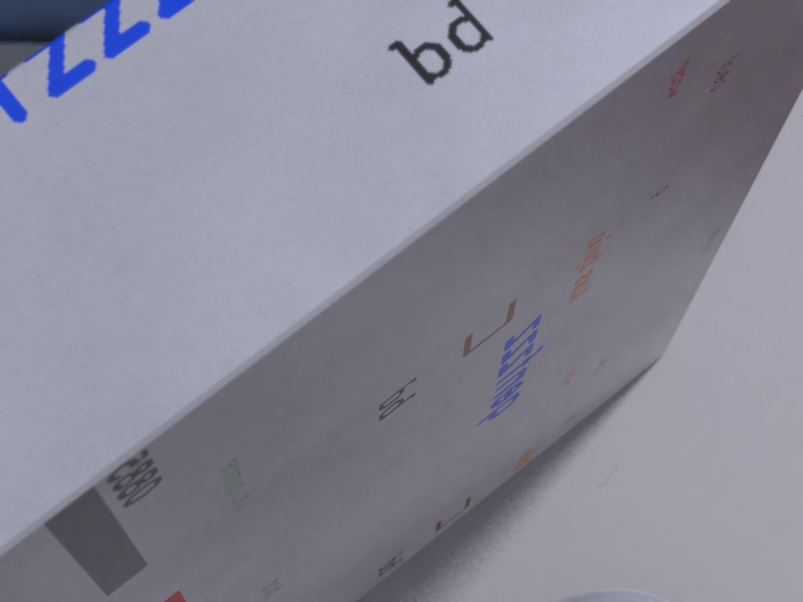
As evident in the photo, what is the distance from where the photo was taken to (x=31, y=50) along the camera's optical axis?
1.890ft

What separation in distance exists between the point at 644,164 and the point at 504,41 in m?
0.061

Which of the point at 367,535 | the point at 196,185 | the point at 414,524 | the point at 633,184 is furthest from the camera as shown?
the point at 414,524

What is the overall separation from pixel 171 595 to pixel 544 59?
0.132m

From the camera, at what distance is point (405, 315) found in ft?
0.978

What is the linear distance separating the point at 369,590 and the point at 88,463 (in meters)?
0.281

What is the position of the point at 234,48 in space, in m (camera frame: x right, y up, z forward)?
(-0.024, 0.036, 0.274)

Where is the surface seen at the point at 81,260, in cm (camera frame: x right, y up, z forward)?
(-4.4, 0.6, 26.4)

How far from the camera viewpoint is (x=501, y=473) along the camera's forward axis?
518 mm

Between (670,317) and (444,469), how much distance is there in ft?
0.288

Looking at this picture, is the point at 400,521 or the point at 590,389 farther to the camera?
the point at 590,389

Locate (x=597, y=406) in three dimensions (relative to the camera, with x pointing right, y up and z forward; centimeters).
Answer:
(5.5, -3.0, 54.2)

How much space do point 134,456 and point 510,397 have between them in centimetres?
18.1

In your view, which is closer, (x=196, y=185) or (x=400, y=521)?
(x=196, y=185)

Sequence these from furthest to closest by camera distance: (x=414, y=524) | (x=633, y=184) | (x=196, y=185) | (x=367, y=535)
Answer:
(x=414, y=524)
(x=367, y=535)
(x=633, y=184)
(x=196, y=185)

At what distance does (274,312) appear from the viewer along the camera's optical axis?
262mm

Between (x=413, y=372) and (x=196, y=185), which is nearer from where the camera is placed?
(x=196, y=185)

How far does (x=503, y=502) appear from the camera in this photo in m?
0.536

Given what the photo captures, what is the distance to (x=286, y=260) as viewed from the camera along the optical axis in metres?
0.264

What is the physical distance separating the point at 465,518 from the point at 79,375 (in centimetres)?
28.7

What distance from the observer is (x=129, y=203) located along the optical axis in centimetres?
26.7

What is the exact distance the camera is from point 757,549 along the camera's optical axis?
533 millimetres

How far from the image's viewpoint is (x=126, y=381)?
0.259 metres
